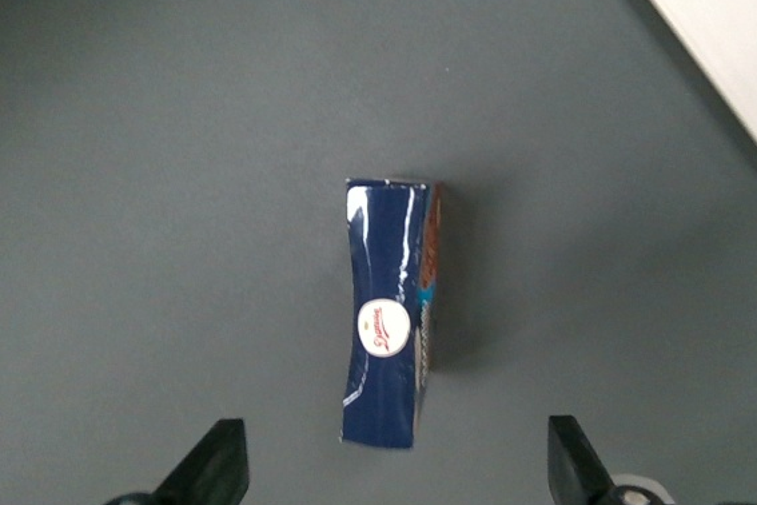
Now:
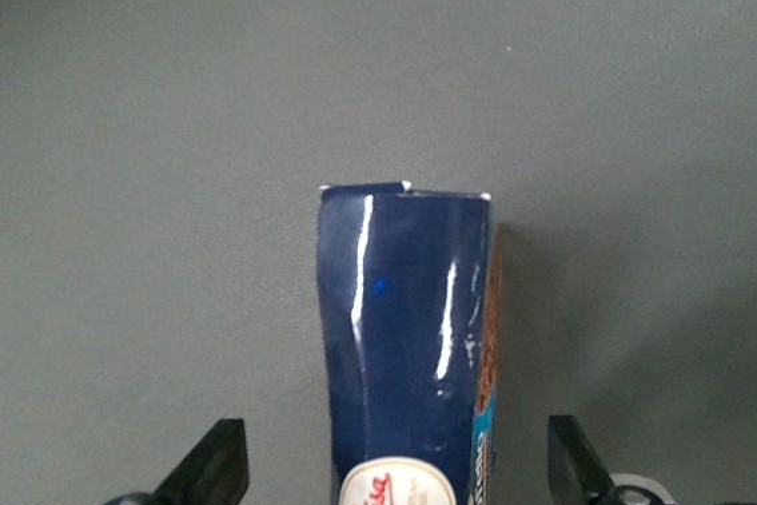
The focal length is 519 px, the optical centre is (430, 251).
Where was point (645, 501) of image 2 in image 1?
on the gripper
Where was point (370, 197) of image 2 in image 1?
moved
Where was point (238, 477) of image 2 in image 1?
on the gripper
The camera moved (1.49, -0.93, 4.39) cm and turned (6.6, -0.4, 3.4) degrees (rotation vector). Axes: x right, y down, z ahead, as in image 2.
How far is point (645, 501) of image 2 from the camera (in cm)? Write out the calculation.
Same point in image 1: it moves with the camera, so can't triangulate
Depth ~ 10.0 cm
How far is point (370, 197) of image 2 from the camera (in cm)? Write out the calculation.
Same point in image 1: it moved, so can't triangulate
Depth ~ 12.9 cm
